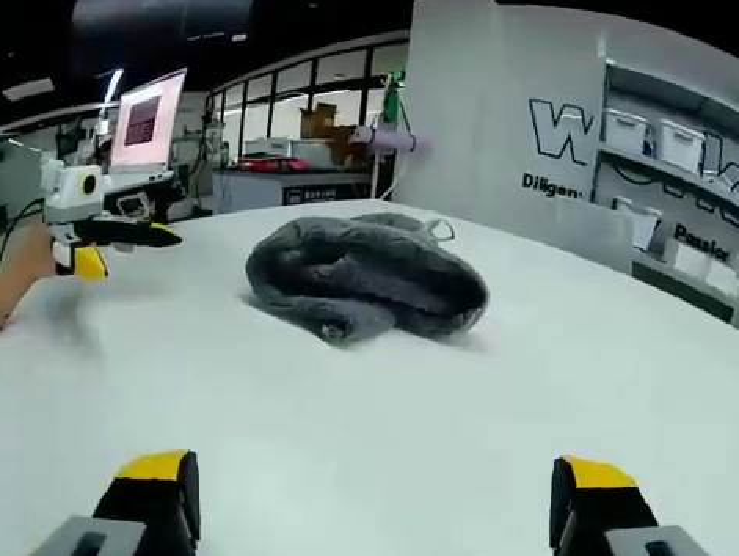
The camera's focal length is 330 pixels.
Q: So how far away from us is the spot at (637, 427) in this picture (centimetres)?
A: 19.9 cm
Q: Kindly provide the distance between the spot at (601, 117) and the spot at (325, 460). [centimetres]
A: 215.0 cm
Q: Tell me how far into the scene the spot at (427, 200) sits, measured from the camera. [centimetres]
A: 281.5 cm
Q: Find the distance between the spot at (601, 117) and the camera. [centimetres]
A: 141.7 cm
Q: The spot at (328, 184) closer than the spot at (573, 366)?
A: No
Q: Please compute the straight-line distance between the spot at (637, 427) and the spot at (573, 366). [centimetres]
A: 10.4 cm
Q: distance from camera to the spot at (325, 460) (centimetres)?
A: 17.9 cm
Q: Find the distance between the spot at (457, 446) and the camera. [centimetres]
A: 19.6 cm
